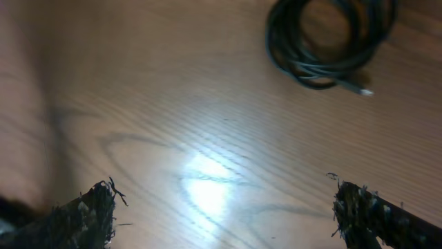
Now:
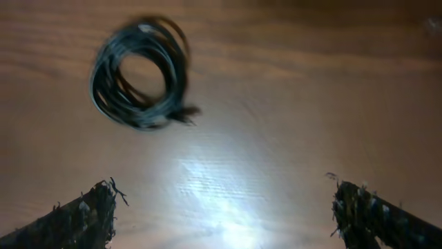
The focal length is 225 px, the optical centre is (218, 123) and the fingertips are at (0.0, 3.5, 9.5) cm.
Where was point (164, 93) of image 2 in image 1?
[342, 54]
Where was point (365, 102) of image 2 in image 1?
out of view
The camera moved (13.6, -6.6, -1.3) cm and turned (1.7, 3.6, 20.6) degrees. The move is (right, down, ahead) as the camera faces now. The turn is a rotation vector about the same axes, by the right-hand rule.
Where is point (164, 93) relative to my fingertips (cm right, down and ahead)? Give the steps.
Match in image 1: (342, 54)
Lens distortion: small
Corrected for the turn = (342, 54) rotated by (-1.7, -3.6, -20.6) degrees = (294, 28)
Disparity in x = 294 − 164 = 130 px
Pixels from centre = 294 − 218 = 76 px
Depth = (focal length × move right − pixels from centre × move ahead) / disparity = (225 × 13.6 − 76 × (-1.3)) / 130 = (3060 − (-98.8)) / 130 = 3158.8 / 130 = 24.3 cm
Right of the camera = (x − centre x) × depth / focal length = (164 − 218) × 24.3 / 225 = -5.8 cm
Down from the camera = (y − centre y) × depth / focal length = (93 − 123) × 24.3 / 225 = -3.2 cm
From the fingertips = (right, down, depth) − fingertips = (-5.8, -3.2, 24.3) − (0.0, 3.5, 9.5) = (-5.8, -6.7, 14.8) cm
Between the fingers? no
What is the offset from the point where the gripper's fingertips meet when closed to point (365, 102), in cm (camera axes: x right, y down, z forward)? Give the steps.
Match in image 1: out of view, so can't triangulate
Depth by eye ≈ 22.1 cm
Right of the camera ≈ 14.6 cm
Down from the camera ≈ -2.0 cm
From the fingertips = (right, down, depth) − fingertips = (14.6, -2.0, 22.1) − (0.0, 3.5, 9.5) = (14.6, -5.5, 12.6) cm
Between the fingers? no
